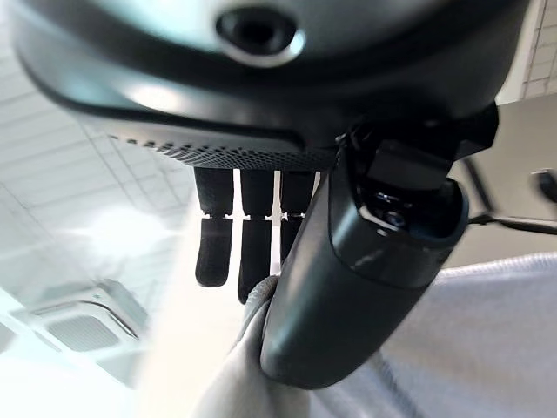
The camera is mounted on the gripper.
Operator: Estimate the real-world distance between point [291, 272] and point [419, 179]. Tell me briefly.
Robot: The Euclidean distance from point [291, 272] to point [419, 179] measures 0.052 m.
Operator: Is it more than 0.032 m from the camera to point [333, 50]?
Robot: yes
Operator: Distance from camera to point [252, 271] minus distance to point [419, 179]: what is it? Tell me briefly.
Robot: Depth-wise, point [252, 271] exceeds point [419, 179] by 0.088 m.
